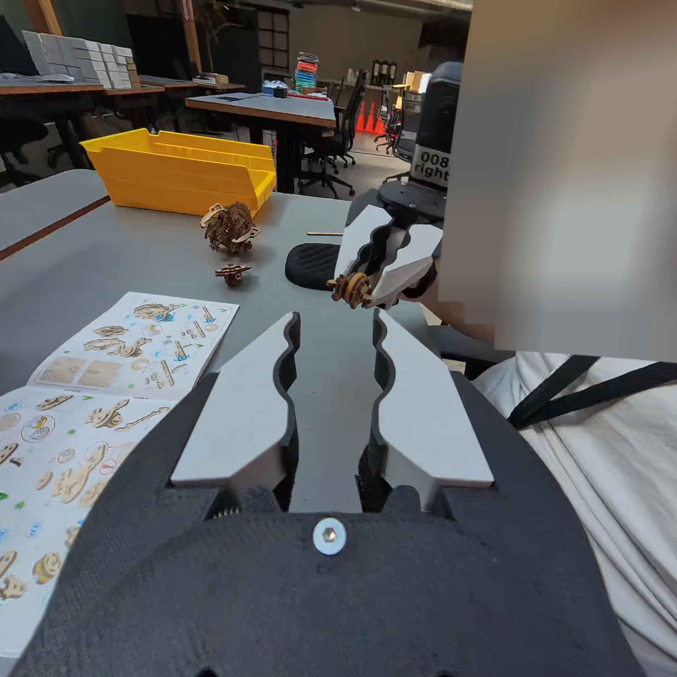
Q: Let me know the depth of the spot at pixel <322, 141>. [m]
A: 2.803 m
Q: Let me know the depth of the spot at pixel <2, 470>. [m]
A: 0.194 m
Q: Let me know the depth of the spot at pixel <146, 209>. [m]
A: 0.561 m
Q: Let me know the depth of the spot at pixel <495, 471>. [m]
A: 0.064 m
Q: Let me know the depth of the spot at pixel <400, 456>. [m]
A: 0.068 m
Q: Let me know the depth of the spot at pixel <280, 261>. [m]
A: 0.474 m
